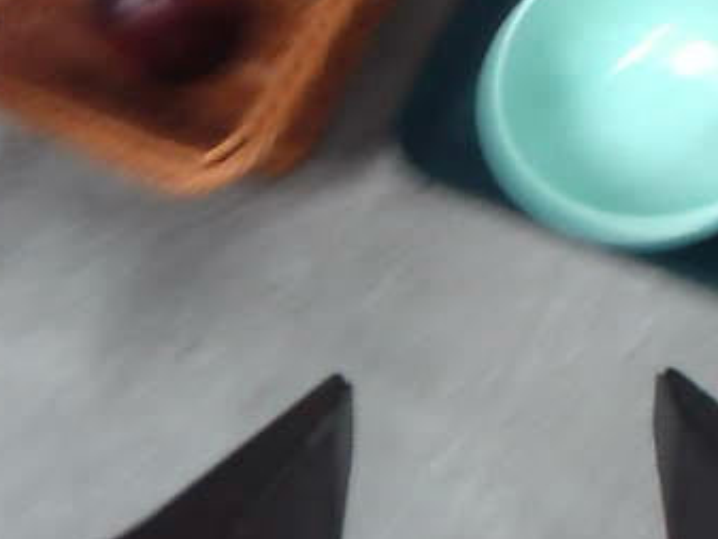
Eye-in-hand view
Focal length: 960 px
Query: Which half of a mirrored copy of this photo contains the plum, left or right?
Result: right
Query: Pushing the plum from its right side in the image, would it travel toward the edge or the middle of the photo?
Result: the edge
